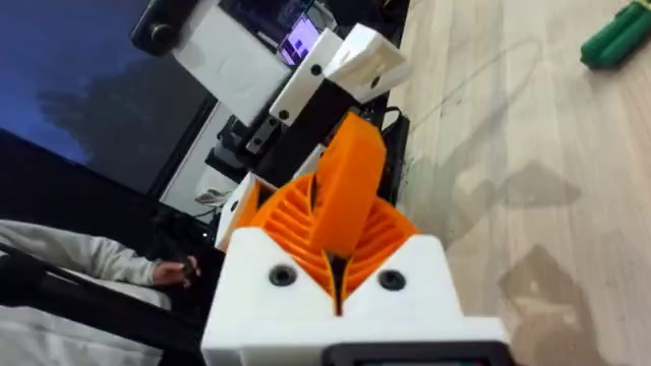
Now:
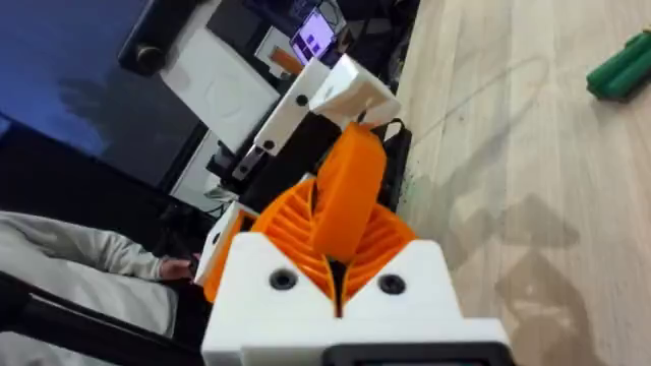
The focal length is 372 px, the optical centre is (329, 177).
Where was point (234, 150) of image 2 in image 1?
[247, 124]
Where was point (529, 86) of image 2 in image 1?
[524, 66]
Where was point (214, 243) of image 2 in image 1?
[232, 210]
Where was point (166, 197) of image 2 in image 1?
[156, 203]
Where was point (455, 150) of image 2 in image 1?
[454, 131]
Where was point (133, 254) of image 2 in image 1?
[126, 259]
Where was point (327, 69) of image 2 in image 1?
[339, 40]
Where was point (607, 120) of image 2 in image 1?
[601, 88]
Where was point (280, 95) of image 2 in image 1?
[292, 69]
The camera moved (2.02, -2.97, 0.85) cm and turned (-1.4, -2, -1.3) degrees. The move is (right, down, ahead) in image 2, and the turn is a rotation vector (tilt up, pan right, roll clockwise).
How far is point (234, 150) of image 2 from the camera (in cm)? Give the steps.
Same point in image 1: (247, 124)
Lens distortion: small
With the camera's turn undone = (247, 124) rotated by (1.4, 2, 1.3) degrees = (262, 113)
Disparity in y = 113 - 150 = -37 px
Pixels from centre = 113 - 177 = -64 px
Depth = (focal length × move down - pixels from centre × move ahead) / disparity = (372 × (-2.97) - (-64) × 0.85) / (-37) = (-1104.84 - (-54.4)) / (-37) = -1050.44 / (-37) = 28.4 cm
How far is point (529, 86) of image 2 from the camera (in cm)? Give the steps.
Same point in image 1: (524, 66)
Lens distortion: small
With the camera's turn undone = (524, 66) rotated by (1.4, 2, 1.3) degrees = (545, 58)
Disparity in y = 58 - 86 = -28 px
Pixels from centre = 58 - 177 = -119 px
Depth = (focal length × move down - pixels from centre × move ahead) / disparity = (372 × (-2.97) - (-119) × 0.85) / (-28) = (-1104.84 - (-101.15)) / (-28) = -1003.69 / (-28) = 35.8 cm
